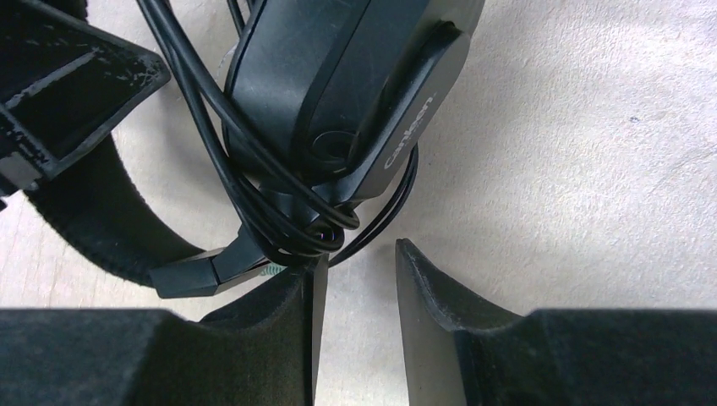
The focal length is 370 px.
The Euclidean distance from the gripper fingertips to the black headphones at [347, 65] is 87 mm.
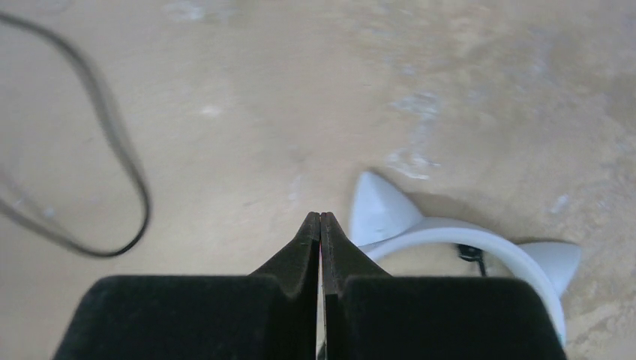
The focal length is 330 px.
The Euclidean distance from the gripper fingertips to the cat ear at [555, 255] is 191 mm.
